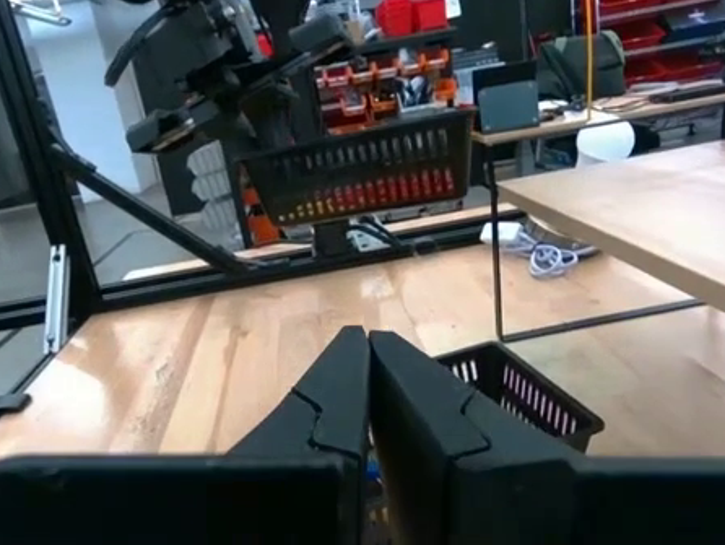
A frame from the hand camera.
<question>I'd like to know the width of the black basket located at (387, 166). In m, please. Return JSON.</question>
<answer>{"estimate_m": 0.049}</answer>
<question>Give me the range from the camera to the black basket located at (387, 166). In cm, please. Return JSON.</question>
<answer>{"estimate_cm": 32.1}</answer>
